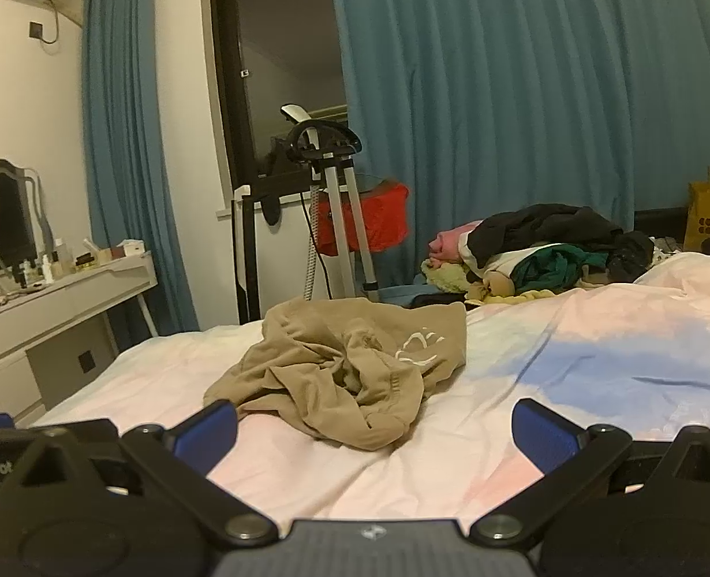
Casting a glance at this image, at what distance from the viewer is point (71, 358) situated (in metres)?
1.65

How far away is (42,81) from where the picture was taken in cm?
148.8

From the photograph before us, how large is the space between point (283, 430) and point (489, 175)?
1449mm

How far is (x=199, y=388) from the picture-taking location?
0.55m

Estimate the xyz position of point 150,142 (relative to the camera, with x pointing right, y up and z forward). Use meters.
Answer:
(-0.985, 0.705, 1.806)

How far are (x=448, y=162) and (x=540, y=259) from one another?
0.61 metres

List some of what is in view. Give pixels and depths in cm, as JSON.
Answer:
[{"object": "desk", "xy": [51, 301], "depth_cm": 118.8}, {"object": "garment", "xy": [346, 373], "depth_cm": 45.5}]

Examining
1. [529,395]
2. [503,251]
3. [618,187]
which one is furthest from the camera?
[618,187]

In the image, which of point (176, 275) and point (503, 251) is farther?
point (176, 275)

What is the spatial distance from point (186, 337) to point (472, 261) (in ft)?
3.02

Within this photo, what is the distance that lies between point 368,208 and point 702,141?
1.51m

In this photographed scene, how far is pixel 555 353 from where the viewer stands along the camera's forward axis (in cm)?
49.2

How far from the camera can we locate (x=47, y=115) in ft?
5.10

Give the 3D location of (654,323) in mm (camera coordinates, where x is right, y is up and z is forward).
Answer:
(413, -45, 483)

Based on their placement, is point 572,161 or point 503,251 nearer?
point 503,251

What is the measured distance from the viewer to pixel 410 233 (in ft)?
5.43

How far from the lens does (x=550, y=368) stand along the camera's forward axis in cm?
46.1

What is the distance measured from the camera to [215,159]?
73.72 inches
